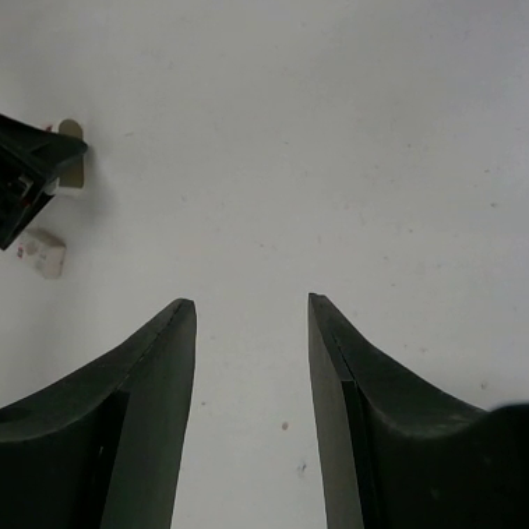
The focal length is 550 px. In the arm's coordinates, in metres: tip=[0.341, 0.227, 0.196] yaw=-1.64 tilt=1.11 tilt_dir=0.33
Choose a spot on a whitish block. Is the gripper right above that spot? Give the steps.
Whitish block: at (41, 251)
Where the gripper would land: (463, 298)
Error right in the picture ≈ -0.362 m
Error up in the picture ≈ 0.041 m
Picture right, in the arm's axes = (cos(yaw), sin(yaw)) = (cos(-1.64), sin(-1.64)) = (-0.069, -0.998)
Picture up, in the arm's axes = (-sin(yaw), cos(yaw)) = (0.998, -0.069)
Move = error right × picture right + error up × picture up = -0.362 × (-0.069, -0.998) + 0.041 × (0.998, -0.069) = (0.066, 0.358) m
New position = tip + move = (0.341, 0.227) + (0.066, 0.358) = (0.407, 0.585) m
Distance to move = √(0.066² + 0.358²) = 0.364 m
Lined up (within 0.02 m)? 0.364 ≥ 0.02, so no
